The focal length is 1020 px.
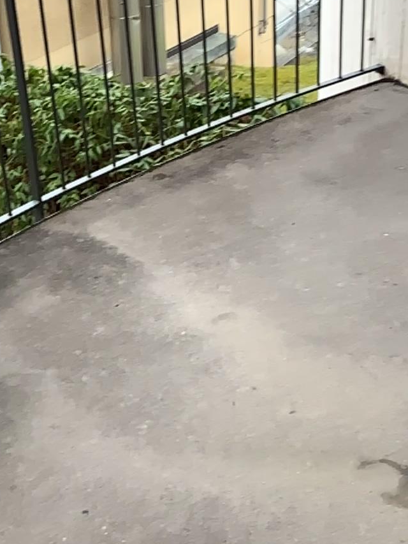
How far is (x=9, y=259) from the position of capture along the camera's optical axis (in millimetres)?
3023

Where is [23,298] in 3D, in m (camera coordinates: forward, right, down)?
(2.83, -0.50, 0.07)

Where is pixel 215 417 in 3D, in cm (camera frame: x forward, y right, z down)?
(234, 3, 33)

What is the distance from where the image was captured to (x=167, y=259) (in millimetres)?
3040

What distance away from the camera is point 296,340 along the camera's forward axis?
103 inches

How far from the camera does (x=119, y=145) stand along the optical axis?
3616mm

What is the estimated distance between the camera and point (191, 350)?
2594 mm

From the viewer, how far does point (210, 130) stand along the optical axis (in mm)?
3923

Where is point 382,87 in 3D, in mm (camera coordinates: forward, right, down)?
(4440, 777, -804)

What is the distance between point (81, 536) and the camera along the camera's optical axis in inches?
78.7

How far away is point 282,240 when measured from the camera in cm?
314

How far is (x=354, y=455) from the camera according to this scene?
7.27 ft
